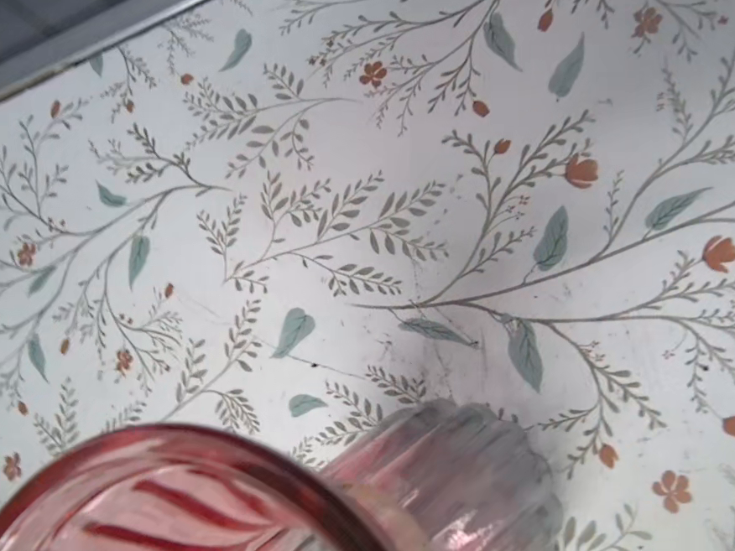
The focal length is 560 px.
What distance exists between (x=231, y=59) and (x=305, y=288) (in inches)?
5.67

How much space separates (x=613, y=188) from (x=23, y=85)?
40.1cm

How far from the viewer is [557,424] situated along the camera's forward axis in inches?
10.45

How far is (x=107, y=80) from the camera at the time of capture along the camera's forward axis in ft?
1.313

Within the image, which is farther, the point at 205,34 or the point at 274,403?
the point at 205,34

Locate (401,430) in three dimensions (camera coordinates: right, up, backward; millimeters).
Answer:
(18, -76, -284)

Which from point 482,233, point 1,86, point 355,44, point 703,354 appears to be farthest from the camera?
point 1,86

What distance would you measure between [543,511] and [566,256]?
0.118m

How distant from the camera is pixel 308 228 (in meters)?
0.331

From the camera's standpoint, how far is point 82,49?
416mm

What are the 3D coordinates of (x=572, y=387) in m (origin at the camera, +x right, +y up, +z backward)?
(0.101, -0.052, -0.266)

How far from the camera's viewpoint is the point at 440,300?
0.297 m

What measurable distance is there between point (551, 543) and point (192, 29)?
0.351 meters

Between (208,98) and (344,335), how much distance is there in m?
0.166

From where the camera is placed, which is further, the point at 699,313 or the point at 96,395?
the point at 96,395

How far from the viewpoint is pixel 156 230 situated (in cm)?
36.8

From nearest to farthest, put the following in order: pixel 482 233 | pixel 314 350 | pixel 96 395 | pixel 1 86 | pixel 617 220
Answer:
1. pixel 617 220
2. pixel 482 233
3. pixel 314 350
4. pixel 96 395
5. pixel 1 86

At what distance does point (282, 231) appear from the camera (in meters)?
0.337

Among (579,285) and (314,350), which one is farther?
(314,350)

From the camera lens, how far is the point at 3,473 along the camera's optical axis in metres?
0.380

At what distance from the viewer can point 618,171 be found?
10.90 inches

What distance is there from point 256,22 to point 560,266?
229mm

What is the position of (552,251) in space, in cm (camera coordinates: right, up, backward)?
(9.3, 1.1, -28.1)
